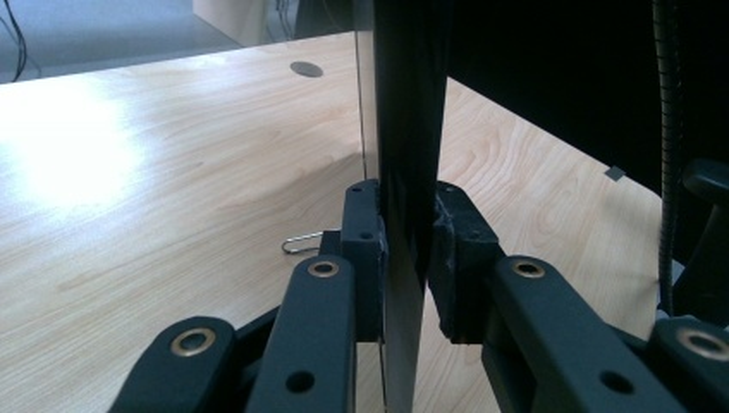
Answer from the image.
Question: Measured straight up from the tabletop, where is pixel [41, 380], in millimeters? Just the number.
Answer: 0

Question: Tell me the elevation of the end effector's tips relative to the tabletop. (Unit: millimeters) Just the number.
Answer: 166

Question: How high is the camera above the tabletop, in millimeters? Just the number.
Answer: 238

